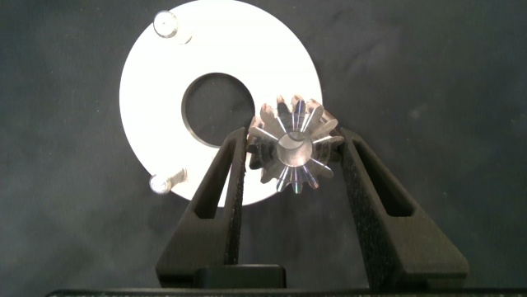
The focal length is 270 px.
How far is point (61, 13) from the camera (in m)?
0.182
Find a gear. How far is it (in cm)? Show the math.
Location: (291, 141)
Edge pixels: (279, 191), (305, 102)
Apparent size = √((305 − 279)² + (191 − 102)²) = 93 px
Actual size ≈ 4.0 cm
Depth = focal length × actual size / apparent size = 270 × 4.0 / 93 = 11.6 cm
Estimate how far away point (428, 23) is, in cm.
16.4
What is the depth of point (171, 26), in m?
0.147
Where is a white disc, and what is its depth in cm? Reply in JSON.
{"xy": [242, 45], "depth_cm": 16.9}
